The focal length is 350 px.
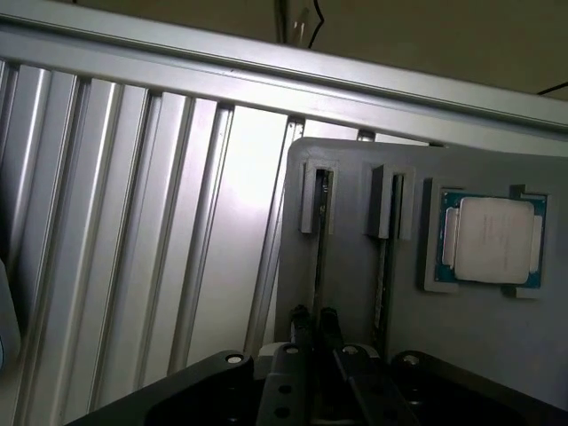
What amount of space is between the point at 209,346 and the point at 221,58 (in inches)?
6.23

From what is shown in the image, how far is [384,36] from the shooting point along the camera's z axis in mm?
1031

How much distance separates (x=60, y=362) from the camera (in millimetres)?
190

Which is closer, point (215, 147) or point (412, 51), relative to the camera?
point (215, 147)

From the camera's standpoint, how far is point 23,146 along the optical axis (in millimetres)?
188

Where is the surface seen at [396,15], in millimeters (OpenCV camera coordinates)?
(337, -602, 1033)

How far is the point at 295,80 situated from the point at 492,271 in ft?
0.47

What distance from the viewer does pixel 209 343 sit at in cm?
19.2

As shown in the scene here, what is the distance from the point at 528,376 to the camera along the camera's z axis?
0.18 meters

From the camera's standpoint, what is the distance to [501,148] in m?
0.19

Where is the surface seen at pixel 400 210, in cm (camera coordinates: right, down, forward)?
(5.8, -0.3, 17.3)

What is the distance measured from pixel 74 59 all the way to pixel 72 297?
0.13 m

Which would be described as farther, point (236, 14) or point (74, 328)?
point (236, 14)

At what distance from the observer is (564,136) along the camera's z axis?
0.636 feet

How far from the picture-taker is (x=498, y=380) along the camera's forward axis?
7.24 inches

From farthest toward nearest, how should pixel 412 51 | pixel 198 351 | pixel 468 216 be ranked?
pixel 412 51, pixel 198 351, pixel 468 216

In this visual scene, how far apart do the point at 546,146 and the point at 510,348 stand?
11.2cm
